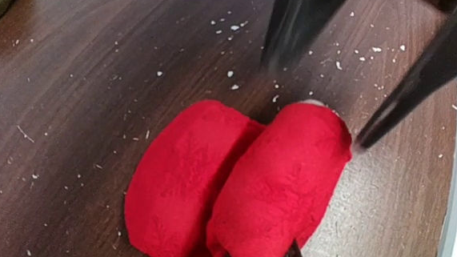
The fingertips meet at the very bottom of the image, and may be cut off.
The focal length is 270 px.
What's the z-distance of the bright red sock roll located at [273, 199] from the camera? No need to be exact.
I'd estimate 81 mm.
Across and up/down, how far is the bright red sock roll located at [273, 199] from where the TCP is pointing? No need to be exact.
Shift 3 mm right and 28 mm up.
